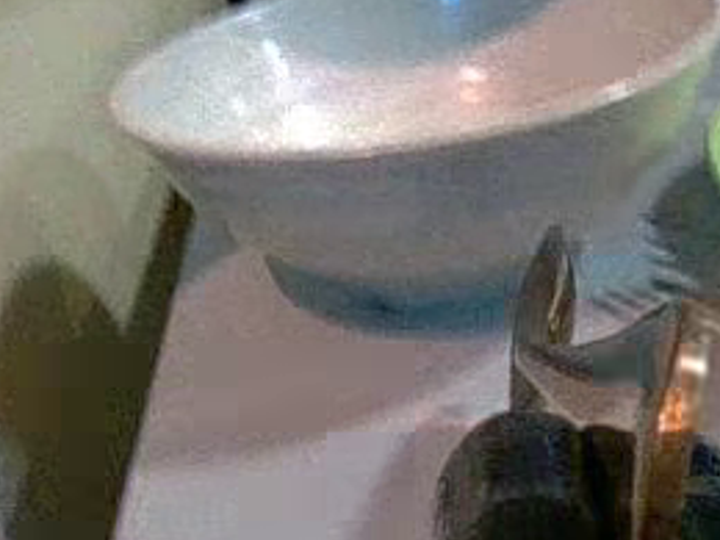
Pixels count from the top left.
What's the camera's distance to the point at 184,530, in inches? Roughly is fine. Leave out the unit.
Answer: 8
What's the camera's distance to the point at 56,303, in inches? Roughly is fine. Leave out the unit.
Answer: 14
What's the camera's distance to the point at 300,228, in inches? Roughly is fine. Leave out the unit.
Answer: 10
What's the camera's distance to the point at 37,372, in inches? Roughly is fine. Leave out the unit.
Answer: 13
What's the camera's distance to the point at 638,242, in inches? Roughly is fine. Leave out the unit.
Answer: 11
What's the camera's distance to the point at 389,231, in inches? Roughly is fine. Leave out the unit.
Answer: 10
